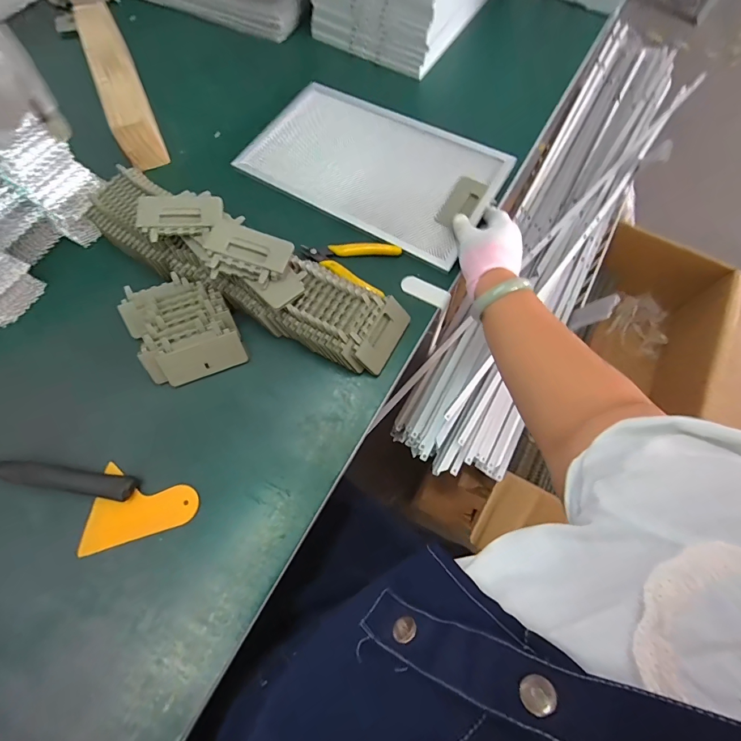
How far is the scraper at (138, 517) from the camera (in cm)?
38.7
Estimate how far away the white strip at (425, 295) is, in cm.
49.0
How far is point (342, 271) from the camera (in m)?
0.492
